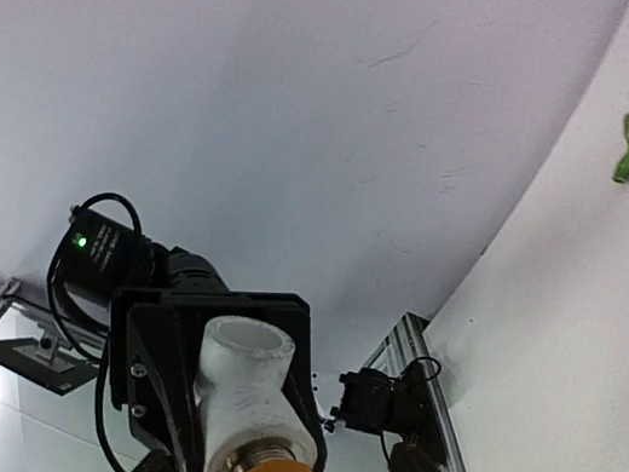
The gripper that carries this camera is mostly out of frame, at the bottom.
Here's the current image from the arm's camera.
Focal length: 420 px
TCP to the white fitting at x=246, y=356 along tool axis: 2 inches
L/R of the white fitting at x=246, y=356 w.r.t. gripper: left
